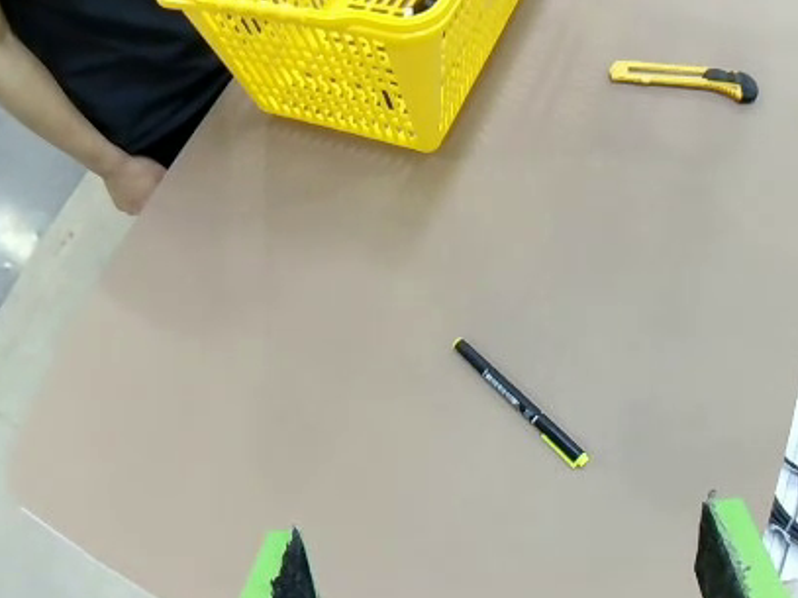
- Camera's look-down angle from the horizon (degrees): 62
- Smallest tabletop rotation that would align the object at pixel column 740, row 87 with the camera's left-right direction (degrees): 14
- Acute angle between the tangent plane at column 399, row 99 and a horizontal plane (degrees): 82
